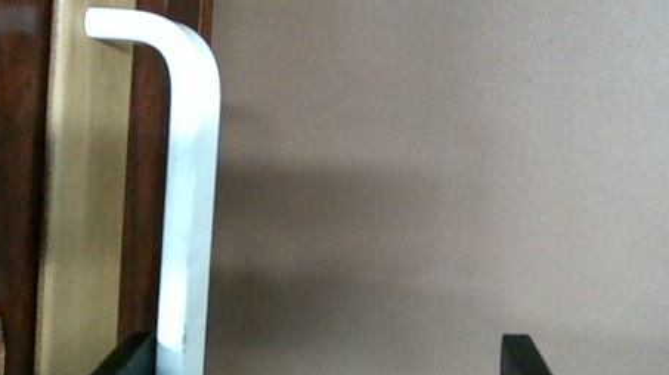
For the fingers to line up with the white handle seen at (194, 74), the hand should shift 2.9 centimetres left.
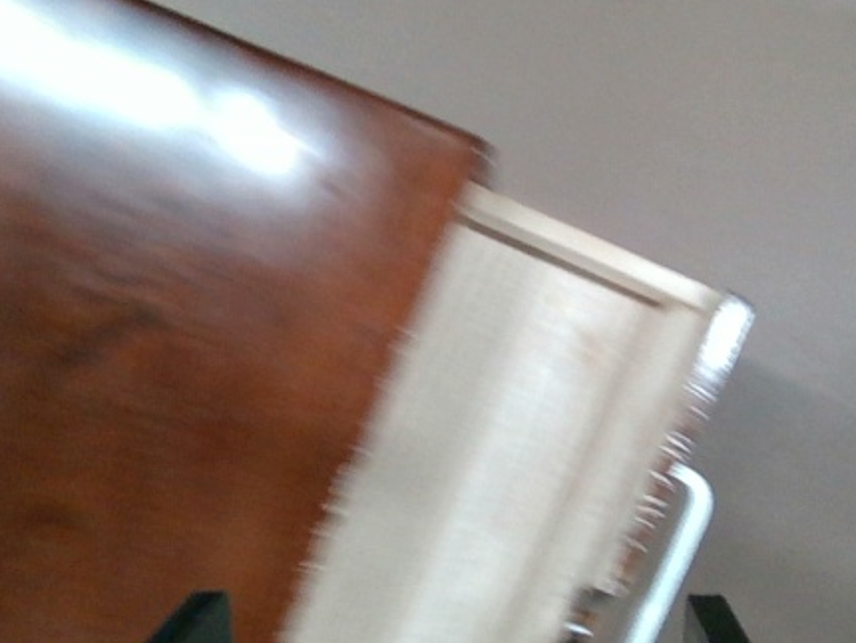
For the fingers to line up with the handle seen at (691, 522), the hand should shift 10.0 centimetres right.
